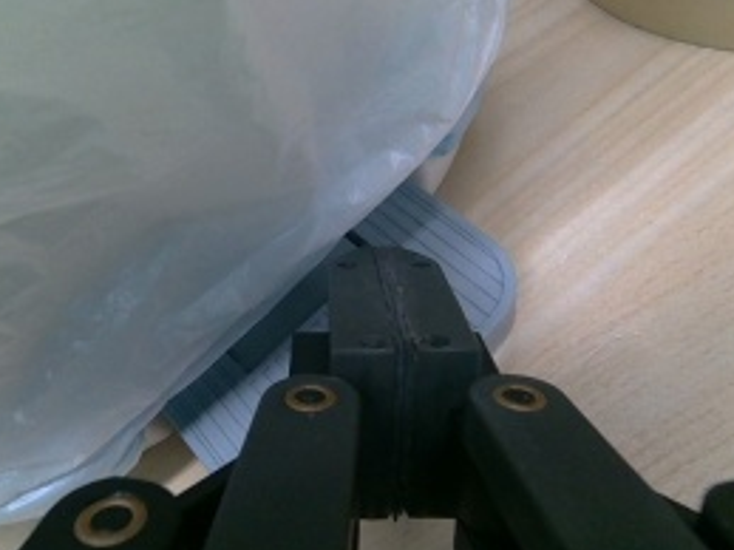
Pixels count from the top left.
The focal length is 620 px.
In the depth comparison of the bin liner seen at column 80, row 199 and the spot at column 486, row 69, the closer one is the bin liner seen at column 80, row 199.
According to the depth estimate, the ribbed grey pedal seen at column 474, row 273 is 120 mm from the camera.
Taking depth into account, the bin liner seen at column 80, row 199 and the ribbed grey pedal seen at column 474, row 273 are 77 mm apart.
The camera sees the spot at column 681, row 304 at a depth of 118 mm.
